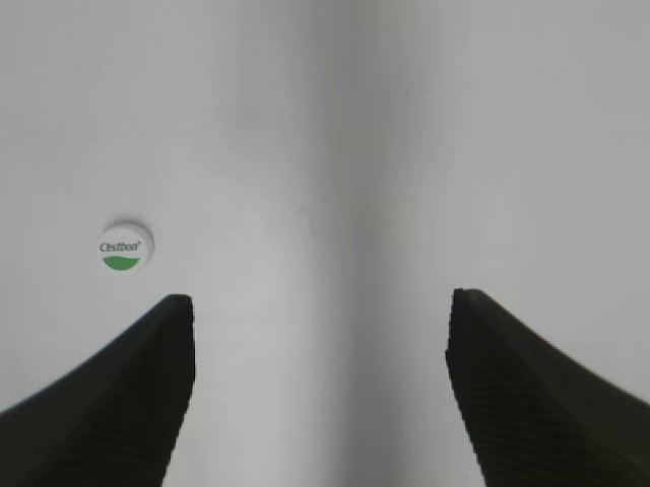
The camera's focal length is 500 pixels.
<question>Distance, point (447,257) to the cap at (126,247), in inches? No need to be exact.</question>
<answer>8 inches</answer>
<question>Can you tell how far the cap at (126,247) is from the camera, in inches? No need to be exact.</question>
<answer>12 inches</answer>
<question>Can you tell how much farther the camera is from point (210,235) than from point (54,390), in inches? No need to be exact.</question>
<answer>9 inches</answer>
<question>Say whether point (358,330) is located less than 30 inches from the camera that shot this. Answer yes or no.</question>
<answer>yes</answer>
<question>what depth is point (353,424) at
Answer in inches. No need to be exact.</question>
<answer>13 inches</answer>
